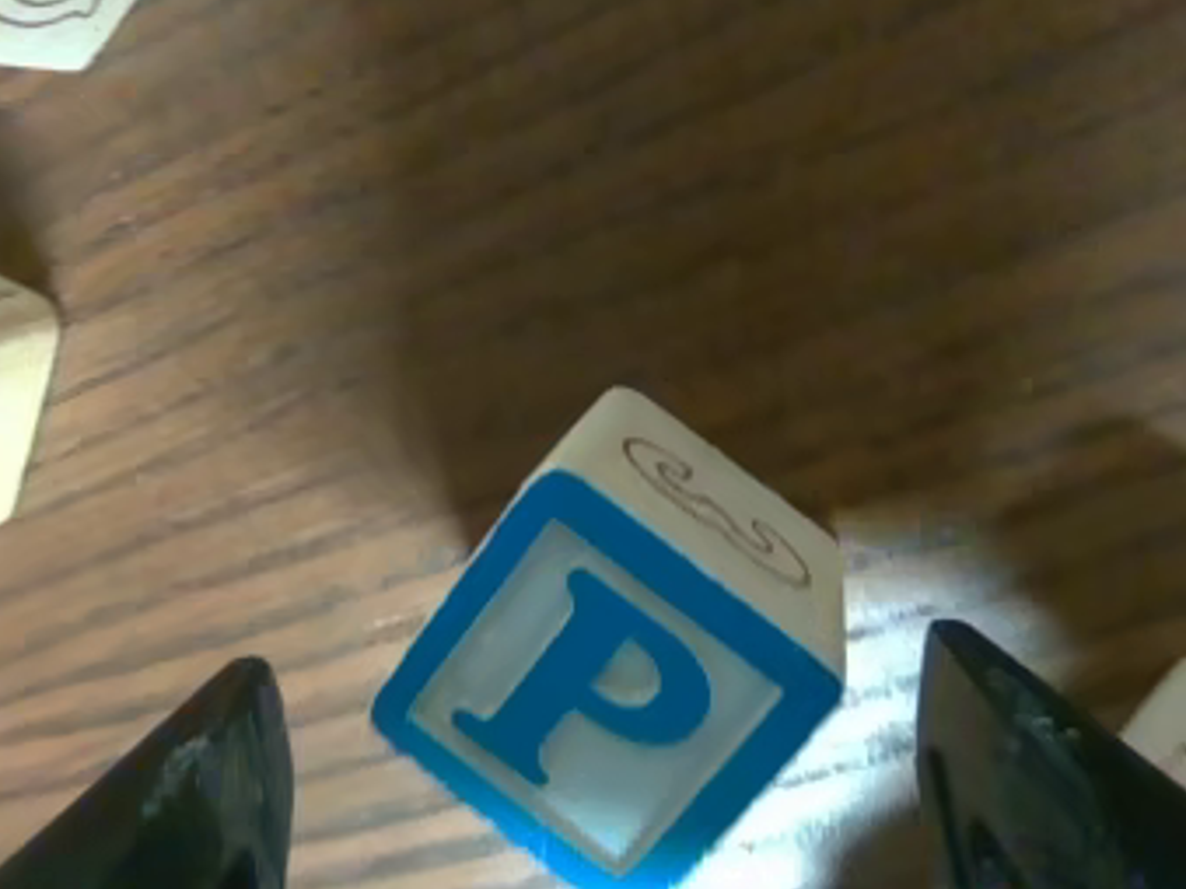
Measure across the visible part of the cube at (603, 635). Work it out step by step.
Physical size ≈ 2.8 cm
Opposite edges: (484, 542), (774, 768)
Size in the image = √((774 − 484)² + (768 − 542)²) = 368 px
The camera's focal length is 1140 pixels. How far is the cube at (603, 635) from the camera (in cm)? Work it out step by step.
Distance from the camera = focal length × physical size / size in the image = 1140 × 2.8 / 368 = 8.7 cm
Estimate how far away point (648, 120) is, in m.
0.114
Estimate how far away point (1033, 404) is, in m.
0.110
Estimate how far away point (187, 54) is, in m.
0.124
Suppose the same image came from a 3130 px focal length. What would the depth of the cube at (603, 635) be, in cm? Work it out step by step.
Distance from the camera = focal length × physical size / size in the image = 3130 × 2.8 / 368 = 23.8 cm
